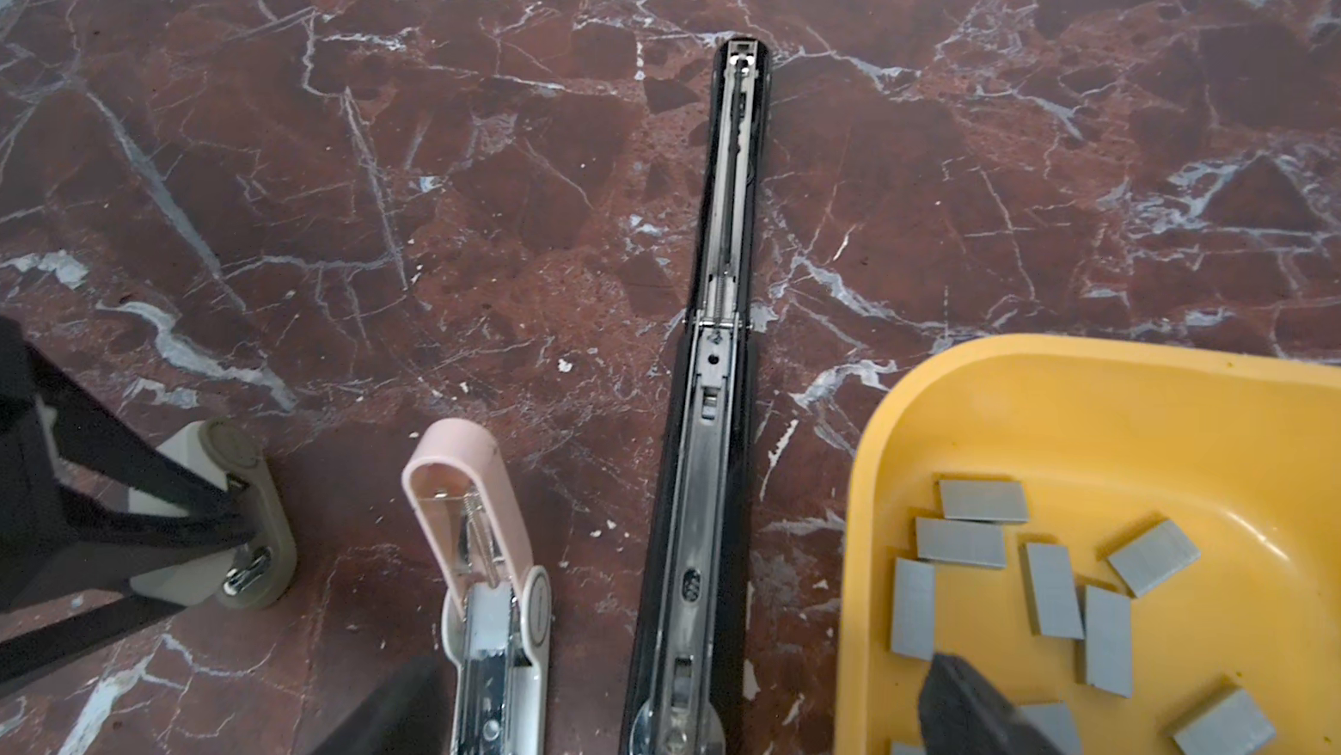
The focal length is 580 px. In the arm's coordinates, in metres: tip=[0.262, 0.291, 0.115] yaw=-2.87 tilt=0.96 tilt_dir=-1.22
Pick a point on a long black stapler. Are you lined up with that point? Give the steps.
Long black stapler: at (713, 383)
Going straight down, the gripper lands at: (704, 682)
Gap right in the picture ~ 0.005 m
Gap up in the picture ~ 0.086 m
Picture right, in the arm's axes = (cos(yaw), sin(yaw)) = (cos(-2.87), sin(-2.87)) = (-0.963, -0.268)
Picture up, in the arm's axes = (-sin(yaw), cos(yaw)) = (0.268, -0.963)
Move = gap right * picture right + gap up * picture up = 0.005 * (-0.963, -0.268) + 0.086 * (0.268, -0.963) = (0.018, -0.084) m
Goal = tip + move = (0.262, 0.291) + (0.018, -0.084) = (0.280, 0.207) m
Length of the move = sqrt(0.018**2 + (-0.084)**2) = 0.086 m
Lined up (within 0.02 m)? 0.086 >= 0.02, so no
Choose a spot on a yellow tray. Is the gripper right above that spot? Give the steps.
Yellow tray: at (1125, 411)
Going straight down, the gripper lands at: (704, 682)
Gap right in the picture ~ 0.126 m
Gap up in the picture ~ 0.064 m
Picture right, in the arm's axes = (cos(yaw), sin(yaw)) = (cos(-2.87), sin(-2.87)) = (-0.963, -0.268)
Picture up, in the arm's axes = (-sin(yaw), cos(yaw)) = (0.268, -0.963)
Move = gap right * picture right + gap up * picture up = 0.126 * (-0.963, -0.268) + 0.064 * (0.268, -0.963) = (-0.104, -0.095) m
Goal = tip + move = (0.262, 0.291) + (-0.104, -0.095) = (0.158, 0.196) m
Length of the move = sqrt((-0.104)**2 + (-0.095)**2) = 0.141 m
Lined up (within 0.02 m)? 0.141 >= 0.02, so no
